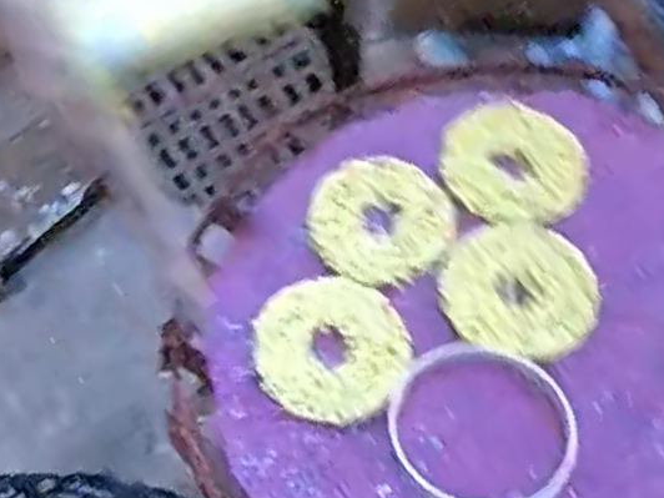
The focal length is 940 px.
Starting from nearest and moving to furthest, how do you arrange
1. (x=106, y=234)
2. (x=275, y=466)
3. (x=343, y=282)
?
(x=275, y=466) < (x=343, y=282) < (x=106, y=234)

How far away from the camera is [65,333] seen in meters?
1.58

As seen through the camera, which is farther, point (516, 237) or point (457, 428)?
point (516, 237)

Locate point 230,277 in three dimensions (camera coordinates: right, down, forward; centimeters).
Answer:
(-5.6, 1.6, 51.9)

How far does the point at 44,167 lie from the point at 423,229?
1.31m

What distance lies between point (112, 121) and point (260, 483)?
52.50 inches

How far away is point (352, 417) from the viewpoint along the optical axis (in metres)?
0.48

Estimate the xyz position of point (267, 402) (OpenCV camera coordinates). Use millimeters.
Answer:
(-33, 78, 482)

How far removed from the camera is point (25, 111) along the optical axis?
1.68 meters

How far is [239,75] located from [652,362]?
1.26 m

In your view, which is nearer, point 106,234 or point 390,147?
point 390,147

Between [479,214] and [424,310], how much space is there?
0.07 meters

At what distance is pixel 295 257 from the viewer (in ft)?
1.73

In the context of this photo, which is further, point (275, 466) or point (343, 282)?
point (343, 282)

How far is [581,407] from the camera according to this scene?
1.608ft

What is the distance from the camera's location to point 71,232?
1608 millimetres

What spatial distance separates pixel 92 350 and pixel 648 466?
4.044 ft

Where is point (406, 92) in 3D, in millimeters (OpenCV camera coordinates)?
(46, -98, 596)

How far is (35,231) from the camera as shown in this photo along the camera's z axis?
1.56 metres

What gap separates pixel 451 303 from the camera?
0.51 m

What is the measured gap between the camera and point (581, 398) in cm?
49.3

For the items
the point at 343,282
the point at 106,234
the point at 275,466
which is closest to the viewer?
the point at 275,466

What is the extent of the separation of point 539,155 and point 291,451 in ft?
0.74
